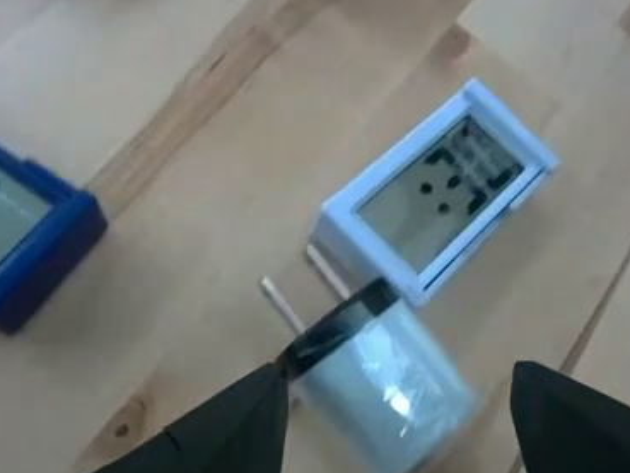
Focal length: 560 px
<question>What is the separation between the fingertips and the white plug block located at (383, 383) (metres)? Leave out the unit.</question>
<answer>0.004</answer>
